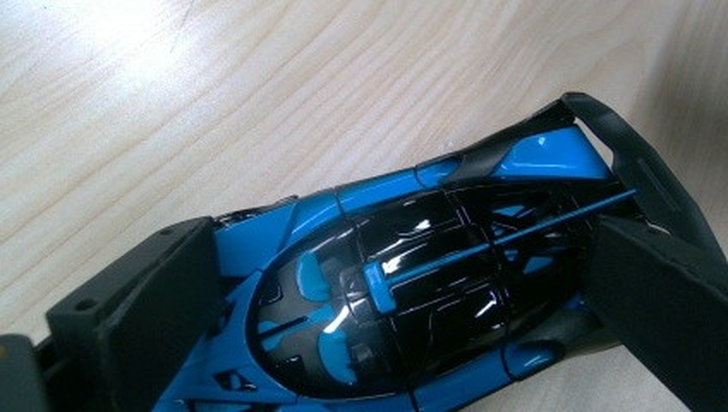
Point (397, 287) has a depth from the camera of 0.08 m.
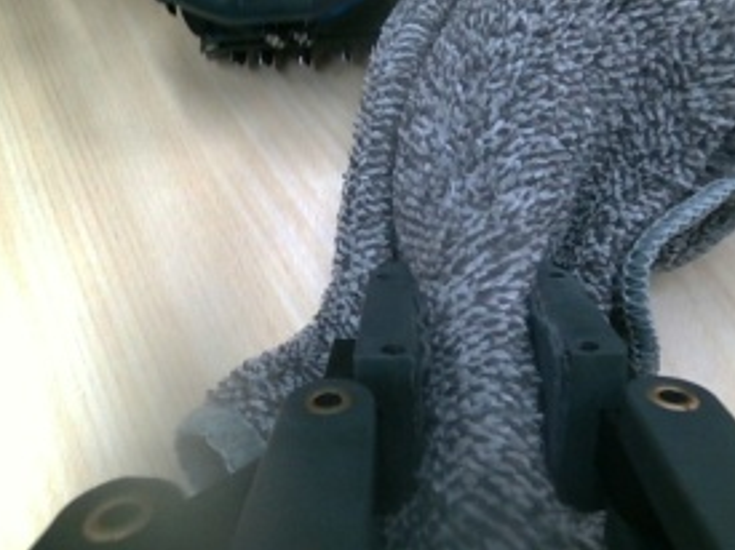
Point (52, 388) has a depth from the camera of 0.14 m.
